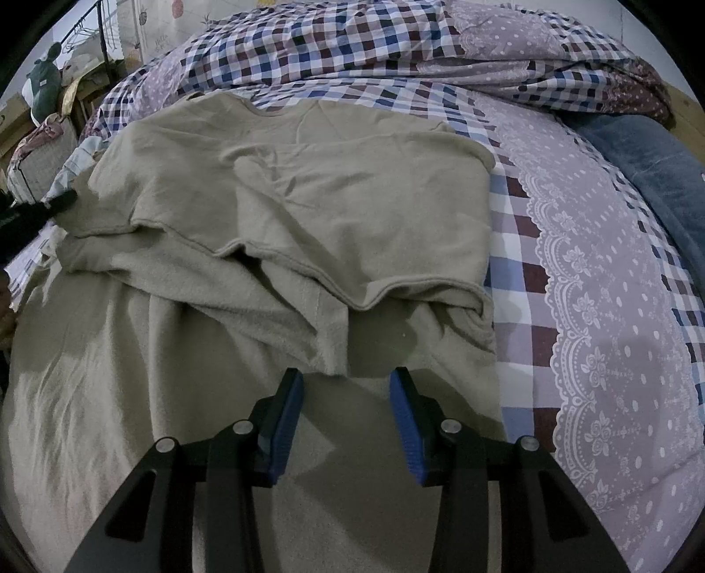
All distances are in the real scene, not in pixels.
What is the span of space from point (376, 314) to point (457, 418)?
0.06 metres

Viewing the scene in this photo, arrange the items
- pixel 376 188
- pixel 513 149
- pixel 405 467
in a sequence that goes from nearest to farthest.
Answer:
pixel 405 467 → pixel 376 188 → pixel 513 149

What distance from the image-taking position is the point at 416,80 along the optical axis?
0.38m

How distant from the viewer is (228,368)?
12.1cm

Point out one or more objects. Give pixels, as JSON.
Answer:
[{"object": "lilac lace-patterned band", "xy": [594, 318]}]

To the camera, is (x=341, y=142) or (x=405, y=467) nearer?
(x=405, y=467)

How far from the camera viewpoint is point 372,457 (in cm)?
10.0

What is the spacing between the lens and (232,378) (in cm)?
11.9

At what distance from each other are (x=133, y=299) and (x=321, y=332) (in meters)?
0.13

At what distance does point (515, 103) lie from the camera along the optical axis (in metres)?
0.38

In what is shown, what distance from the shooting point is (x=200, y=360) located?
0.12 m

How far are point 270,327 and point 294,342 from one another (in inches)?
0.54

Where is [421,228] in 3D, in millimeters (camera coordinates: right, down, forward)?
(44, -46, 154)

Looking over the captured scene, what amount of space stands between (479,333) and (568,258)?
115 millimetres

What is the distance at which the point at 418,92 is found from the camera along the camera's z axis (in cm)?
34.7

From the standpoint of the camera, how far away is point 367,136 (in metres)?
0.23

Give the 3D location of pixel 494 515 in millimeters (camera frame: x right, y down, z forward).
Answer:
(64, 92, 79)

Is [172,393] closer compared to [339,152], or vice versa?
[172,393]
